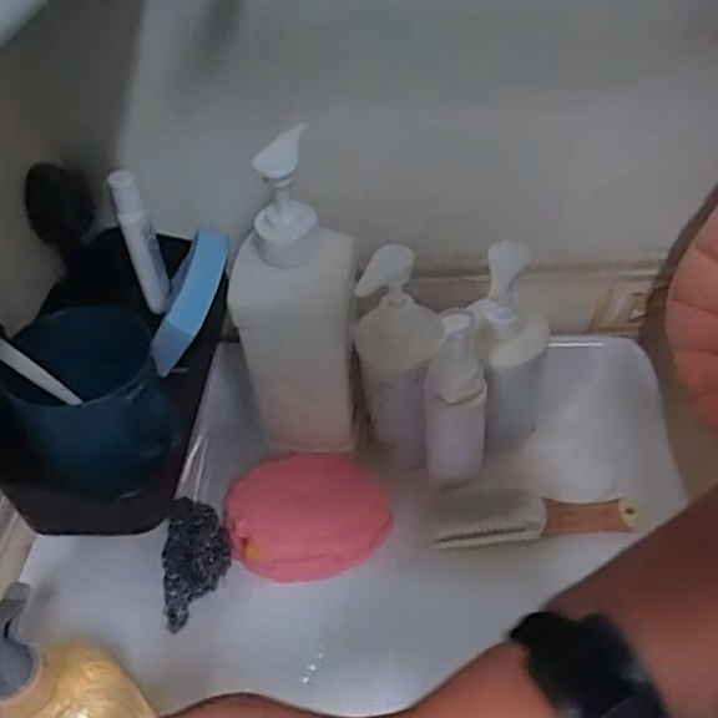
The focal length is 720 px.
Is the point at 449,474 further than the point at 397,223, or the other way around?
the point at 397,223

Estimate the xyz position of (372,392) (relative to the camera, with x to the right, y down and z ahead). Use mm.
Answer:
(10, 25, 554)

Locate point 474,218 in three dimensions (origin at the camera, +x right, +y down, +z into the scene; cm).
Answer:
(9.6, -11.6, 60.1)

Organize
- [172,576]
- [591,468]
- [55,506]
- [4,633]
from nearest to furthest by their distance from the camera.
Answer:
[4,633]
[55,506]
[172,576]
[591,468]

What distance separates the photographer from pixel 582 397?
0.601 m

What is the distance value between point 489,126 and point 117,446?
1.011ft

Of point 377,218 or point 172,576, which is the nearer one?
point 172,576

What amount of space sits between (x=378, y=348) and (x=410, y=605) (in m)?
0.194

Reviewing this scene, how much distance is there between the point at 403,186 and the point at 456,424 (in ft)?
0.634

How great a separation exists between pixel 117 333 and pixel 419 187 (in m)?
0.252

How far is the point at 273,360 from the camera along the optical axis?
19.81 inches

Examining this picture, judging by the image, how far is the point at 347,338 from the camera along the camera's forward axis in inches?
19.86

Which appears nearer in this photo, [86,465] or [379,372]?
[86,465]

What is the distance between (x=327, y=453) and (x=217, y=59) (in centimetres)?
31.1

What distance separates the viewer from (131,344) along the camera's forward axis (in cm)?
50.7

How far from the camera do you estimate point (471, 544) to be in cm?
54.3

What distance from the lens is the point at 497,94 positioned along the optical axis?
0.398 metres

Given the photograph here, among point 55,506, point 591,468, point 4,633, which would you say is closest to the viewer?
point 4,633

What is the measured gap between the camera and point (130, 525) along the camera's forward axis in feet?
1.514

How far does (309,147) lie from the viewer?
0.570m

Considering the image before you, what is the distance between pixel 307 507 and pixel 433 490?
0.330 feet

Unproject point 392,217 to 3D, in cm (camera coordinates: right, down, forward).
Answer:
(2.8, -12.2, 62.2)

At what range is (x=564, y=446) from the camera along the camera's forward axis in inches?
23.02
